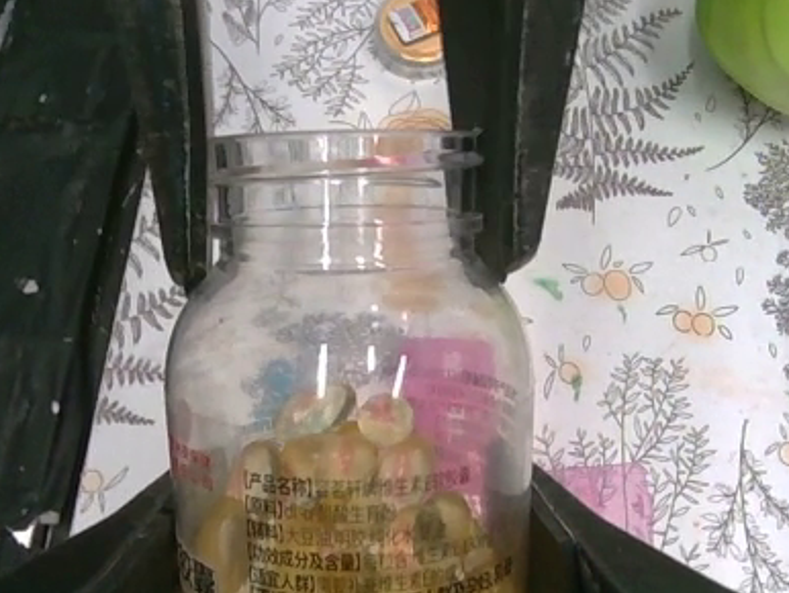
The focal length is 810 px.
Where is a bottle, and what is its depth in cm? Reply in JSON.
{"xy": [350, 381], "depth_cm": 9.6}
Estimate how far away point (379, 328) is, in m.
0.10
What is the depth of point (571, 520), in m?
0.11
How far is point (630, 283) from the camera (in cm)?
32.1
